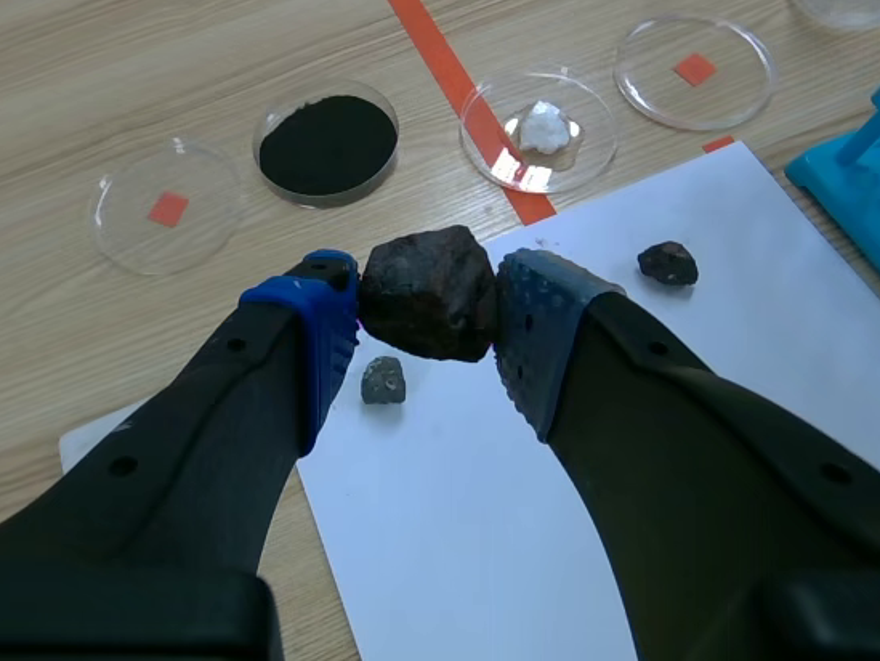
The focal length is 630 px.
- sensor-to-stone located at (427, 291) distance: 12.9 centimetres
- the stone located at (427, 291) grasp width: 3.0 centimetres
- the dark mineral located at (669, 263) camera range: 31.0 centimetres
